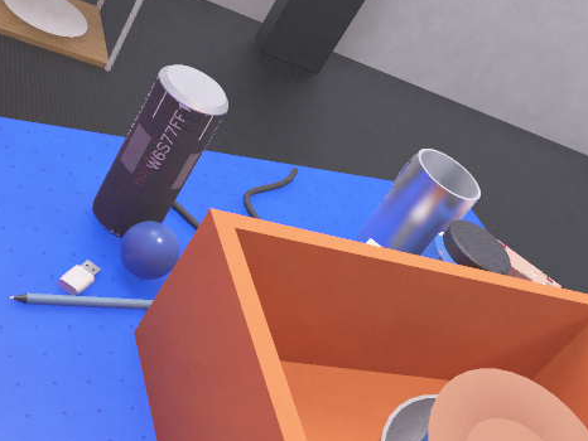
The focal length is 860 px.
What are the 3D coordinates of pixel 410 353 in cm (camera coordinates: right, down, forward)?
(9.5, 10.9, 69.2)

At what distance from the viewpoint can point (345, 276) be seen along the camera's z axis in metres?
0.60

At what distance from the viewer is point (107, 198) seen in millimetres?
651

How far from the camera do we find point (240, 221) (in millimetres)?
544

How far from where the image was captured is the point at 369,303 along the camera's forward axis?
0.63 meters

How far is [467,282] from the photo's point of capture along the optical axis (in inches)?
25.44

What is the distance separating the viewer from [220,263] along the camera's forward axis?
51.3 centimetres

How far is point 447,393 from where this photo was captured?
0.57 m

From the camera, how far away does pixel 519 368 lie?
762mm

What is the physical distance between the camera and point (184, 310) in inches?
21.25

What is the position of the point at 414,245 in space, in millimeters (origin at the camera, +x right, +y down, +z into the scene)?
(114, 23, 803)
